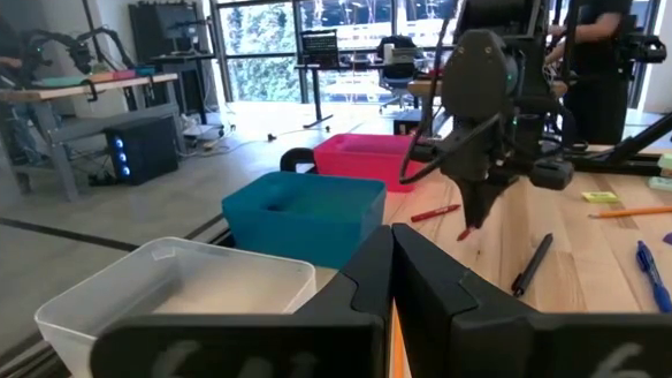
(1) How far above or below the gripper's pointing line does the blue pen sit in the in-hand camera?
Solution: 16.8 cm down.
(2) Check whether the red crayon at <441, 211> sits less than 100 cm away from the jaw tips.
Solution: Yes.
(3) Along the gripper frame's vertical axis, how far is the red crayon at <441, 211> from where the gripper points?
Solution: 17.8 cm down.
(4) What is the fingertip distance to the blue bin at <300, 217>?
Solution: 30.9 cm.
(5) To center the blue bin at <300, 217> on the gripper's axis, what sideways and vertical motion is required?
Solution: 7.0 cm left / 12.7 cm down.
